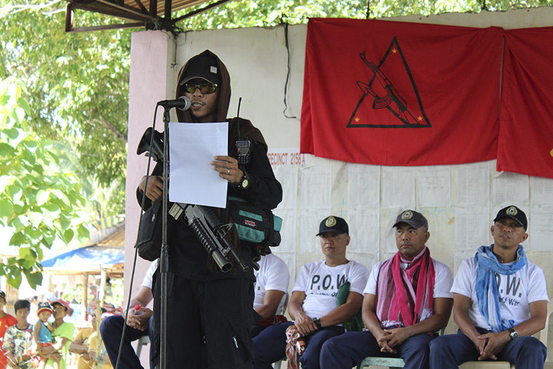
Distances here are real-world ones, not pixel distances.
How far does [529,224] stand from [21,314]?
5561 millimetres

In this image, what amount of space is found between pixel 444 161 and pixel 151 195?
10.2ft

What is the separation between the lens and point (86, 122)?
37.2 ft

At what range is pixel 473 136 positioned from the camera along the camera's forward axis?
16.5ft

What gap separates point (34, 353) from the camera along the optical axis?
7328 millimetres

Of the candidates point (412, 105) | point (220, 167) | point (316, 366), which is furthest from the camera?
point (412, 105)

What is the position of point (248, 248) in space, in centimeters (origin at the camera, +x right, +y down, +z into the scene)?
(-12, 27, 275)

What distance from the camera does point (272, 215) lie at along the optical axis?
2828 millimetres

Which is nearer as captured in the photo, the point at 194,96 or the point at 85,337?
the point at 194,96

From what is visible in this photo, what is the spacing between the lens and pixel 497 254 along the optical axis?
14.0 ft

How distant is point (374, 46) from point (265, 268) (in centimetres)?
204

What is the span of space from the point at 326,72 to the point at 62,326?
4.85m

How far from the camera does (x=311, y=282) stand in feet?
16.3

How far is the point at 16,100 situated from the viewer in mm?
5109

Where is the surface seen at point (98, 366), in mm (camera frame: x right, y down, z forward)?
(-1806, 1842, 6547)

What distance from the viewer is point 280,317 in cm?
485

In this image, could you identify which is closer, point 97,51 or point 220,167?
point 220,167

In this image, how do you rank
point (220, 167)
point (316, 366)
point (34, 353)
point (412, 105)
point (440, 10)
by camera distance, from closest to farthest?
point (220, 167)
point (316, 366)
point (412, 105)
point (34, 353)
point (440, 10)

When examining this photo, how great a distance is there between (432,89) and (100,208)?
17.4m

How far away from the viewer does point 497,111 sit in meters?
5.01

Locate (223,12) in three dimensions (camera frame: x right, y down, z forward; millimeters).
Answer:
(-807, -2613, 9812)

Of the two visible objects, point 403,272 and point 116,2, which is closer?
point 403,272

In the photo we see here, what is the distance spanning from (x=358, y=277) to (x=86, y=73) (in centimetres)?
684
